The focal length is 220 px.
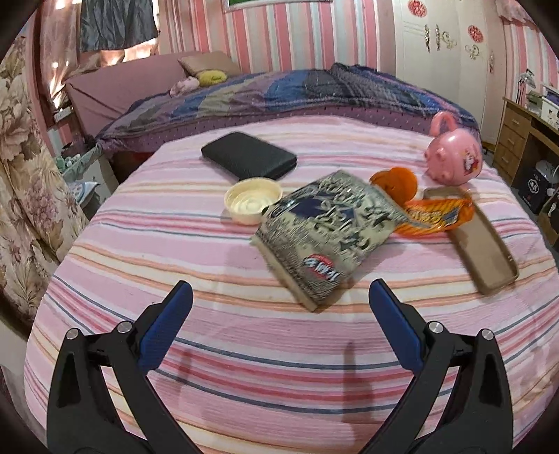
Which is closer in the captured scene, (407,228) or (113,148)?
(407,228)

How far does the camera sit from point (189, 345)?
124 mm

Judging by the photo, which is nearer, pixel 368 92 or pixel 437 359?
pixel 437 359

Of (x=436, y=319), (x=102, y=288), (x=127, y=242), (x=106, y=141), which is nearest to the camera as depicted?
(x=436, y=319)

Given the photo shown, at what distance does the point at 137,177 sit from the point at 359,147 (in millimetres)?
378

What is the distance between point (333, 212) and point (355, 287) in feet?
0.200

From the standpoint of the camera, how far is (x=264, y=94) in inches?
30.78

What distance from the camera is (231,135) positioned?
33.9 centimetres

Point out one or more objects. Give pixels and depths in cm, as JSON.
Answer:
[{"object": "tipped pink mug", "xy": [454, 157], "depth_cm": 19.7}, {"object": "black wallet", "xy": [248, 155], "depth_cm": 29.0}, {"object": "orange lid", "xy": [397, 181], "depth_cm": 19.7}, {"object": "orange wrapper", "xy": [437, 216], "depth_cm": 18.1}, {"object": "cream plastic lid", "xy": [252, 199], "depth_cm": 23.4}, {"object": "pink striped cover", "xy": [245, 349], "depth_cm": 12.2}]

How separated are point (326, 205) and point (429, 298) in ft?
0.380

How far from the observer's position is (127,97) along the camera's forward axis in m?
1.151

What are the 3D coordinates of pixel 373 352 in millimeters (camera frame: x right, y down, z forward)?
(60, 83, 111)

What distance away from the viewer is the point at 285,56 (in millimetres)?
2051

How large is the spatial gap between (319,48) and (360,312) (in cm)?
280.0

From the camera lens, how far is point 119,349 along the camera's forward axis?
4.8 centimetres

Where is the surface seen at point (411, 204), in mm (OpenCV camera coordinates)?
(145, -19, 207)

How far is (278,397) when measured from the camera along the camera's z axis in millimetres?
96

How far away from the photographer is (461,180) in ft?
0.675
